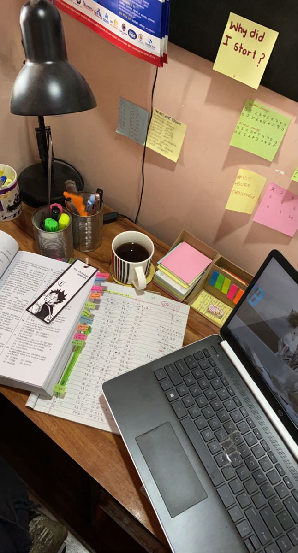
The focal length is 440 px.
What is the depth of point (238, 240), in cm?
69.9
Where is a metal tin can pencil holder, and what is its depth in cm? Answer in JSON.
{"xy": [87, 227], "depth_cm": 71.1}
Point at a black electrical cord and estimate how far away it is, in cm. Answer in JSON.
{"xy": [144, 151], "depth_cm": 71.4}
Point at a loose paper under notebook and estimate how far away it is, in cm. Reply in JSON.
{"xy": [116, 351], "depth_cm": 64.0}
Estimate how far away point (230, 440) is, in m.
0.55
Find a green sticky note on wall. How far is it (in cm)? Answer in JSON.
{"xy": [259, 130], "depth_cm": 56.2}
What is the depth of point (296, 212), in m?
0.59
